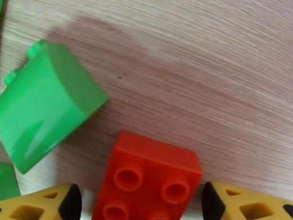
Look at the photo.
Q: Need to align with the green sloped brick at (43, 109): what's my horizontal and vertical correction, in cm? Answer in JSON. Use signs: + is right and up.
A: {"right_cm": -2.9, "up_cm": 4.8}
